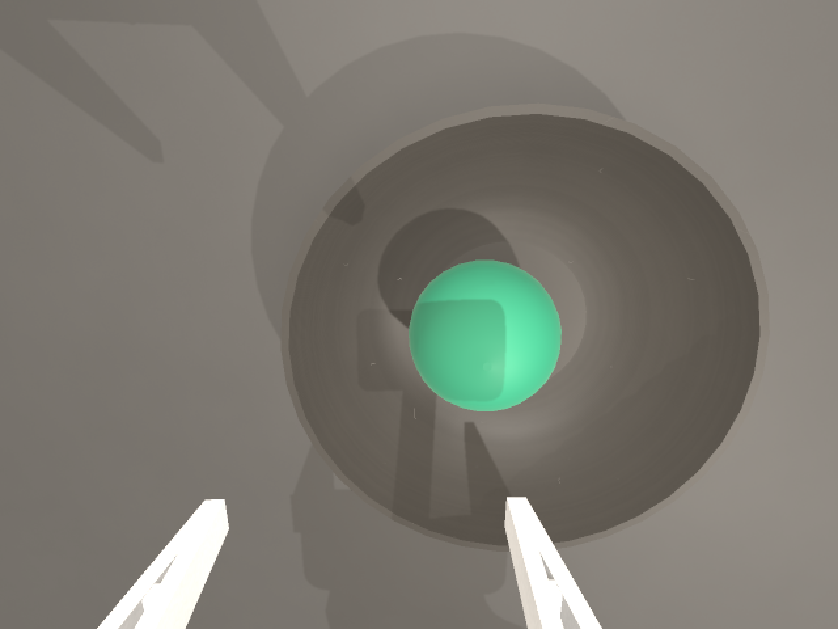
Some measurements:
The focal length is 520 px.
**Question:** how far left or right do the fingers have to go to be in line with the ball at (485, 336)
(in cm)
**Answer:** Right: 3.4cm.

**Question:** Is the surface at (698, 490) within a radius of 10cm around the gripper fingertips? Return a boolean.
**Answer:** False

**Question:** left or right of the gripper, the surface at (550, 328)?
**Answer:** Right.

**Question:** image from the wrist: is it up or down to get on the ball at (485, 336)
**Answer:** Up.

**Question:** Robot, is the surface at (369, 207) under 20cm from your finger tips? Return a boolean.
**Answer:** True

